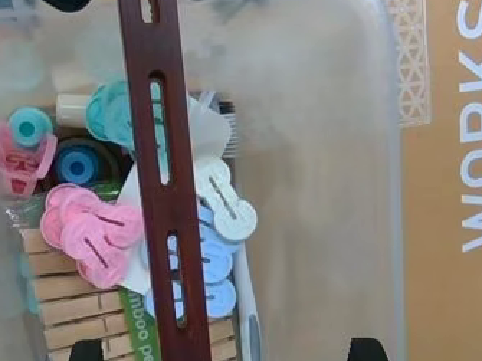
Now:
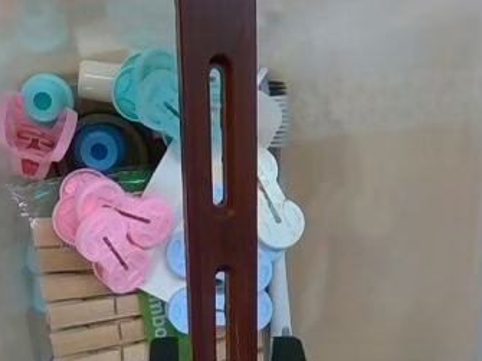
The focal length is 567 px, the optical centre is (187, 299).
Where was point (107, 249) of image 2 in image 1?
[88, 248]
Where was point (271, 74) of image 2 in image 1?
[219, 95]
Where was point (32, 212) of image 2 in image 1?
[22, 223]
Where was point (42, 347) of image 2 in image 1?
[38, 344]
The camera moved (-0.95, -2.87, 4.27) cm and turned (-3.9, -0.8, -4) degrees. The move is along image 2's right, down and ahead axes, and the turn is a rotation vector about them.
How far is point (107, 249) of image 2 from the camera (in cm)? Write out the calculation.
Match in image 1: (88, 248)
Lens distortion: small
With the camera's turn undone = (88, 248) rotated by (3.9, 0.8, 4) degrees = (100, 202)
Parallax in y = 202 − 249 = -47 px
Pixels from centre = 202 − 299 = -97 px
Depth = (focal length × move down − pixels from centre × move ahead) ÷ parallax = (567 × (-2.87) − (-97) × 4.27) ÷ (-47) = (-1627.29 − (-414.19)) ÷ (-47) = -1213.1 ÷ (-47) = 25.8 cm
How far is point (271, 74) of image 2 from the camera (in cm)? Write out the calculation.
Match in image 1: (219, 95)
Lens distortion: small
With the camera's turn undone = (219, 95) rotated by (3.9, 0.8, 4) degrees = (244, 53)
Parallax in x = 244 − 271 = -27 px
Pixels from centre = 244 − 187 = 57 px
Depth = (focal length × move right − pixels from centre × move ahead) ÷ parallax = (567 × (-0.95) − 57 × 4.27) ÷ (-27) = (-538.65 − 243.39) ÷ (-27) = -782.04 ÷ (-27) = 29.0 cm
